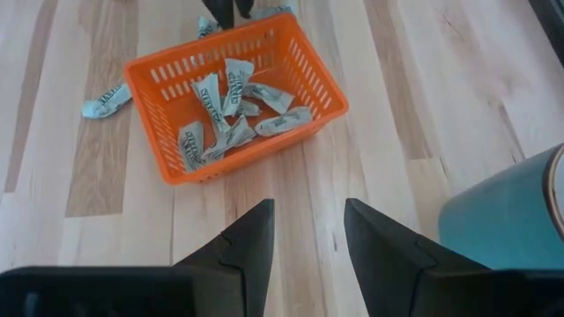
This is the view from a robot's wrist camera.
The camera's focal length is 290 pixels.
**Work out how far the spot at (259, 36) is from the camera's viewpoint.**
Depth: 262 mm.

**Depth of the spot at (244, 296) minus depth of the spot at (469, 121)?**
My estimate is -241 mm.

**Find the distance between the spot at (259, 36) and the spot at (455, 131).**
Around 219 mm.

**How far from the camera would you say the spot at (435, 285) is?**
It's 53 mm away.

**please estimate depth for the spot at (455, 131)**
Somewhere near 295 mm.

